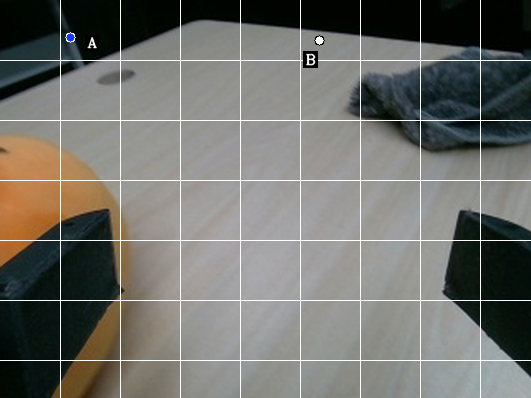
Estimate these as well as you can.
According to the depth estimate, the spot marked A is 182.3 cm from the camera.
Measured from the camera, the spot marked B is 50.4 cm away.
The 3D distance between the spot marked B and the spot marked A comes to 182.2 cm.
